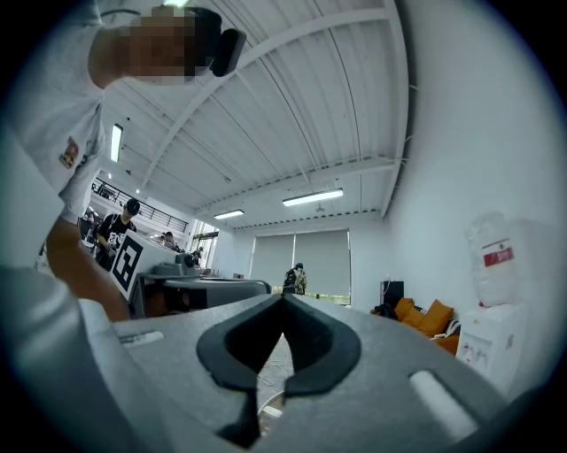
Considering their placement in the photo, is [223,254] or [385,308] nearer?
[385,308]

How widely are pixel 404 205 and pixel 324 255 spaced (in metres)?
2.522

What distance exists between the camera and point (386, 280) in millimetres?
2278

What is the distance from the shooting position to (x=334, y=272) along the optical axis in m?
3.600

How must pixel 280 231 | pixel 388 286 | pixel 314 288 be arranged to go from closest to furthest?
pixel 388 286, pixel 314 288, pixel 280 231

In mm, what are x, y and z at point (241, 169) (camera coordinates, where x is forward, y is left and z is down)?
(2418, 851, -1135)

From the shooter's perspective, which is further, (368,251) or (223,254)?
(223,254)

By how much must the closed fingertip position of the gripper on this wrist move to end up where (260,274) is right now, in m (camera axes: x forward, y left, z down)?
(4.501, 0.860, 1.653)

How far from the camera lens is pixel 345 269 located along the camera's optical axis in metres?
3.483

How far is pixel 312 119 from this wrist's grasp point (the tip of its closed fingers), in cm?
202.0

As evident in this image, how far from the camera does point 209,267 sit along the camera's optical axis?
531.7 centimetres

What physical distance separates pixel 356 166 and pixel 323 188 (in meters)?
0.945

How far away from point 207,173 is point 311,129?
224.2 centimetres

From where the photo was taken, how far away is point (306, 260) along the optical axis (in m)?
4.131

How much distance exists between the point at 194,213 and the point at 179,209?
0.545m

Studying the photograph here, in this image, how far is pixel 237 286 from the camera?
11.4 cm

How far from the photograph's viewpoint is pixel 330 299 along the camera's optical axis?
3.432m

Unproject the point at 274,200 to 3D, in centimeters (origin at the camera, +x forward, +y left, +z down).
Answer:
(341.6, 28.1, -70.4)

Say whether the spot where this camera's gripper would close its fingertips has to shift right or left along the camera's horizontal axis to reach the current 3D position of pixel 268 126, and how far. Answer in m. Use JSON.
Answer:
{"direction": "left", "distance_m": 0.217}

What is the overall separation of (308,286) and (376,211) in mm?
3010

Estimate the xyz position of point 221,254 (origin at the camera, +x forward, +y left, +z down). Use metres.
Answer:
(5.626, 2.843, 1.218)

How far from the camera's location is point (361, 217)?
3608 mm

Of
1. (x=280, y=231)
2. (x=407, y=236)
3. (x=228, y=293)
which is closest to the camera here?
(x=228, y=293)

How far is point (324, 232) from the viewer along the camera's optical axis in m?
4.163

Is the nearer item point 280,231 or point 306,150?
point 306,150

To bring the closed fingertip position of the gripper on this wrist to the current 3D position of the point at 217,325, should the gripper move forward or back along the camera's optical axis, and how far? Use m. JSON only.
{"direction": "back", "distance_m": 0.050}

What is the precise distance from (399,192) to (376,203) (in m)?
0.938
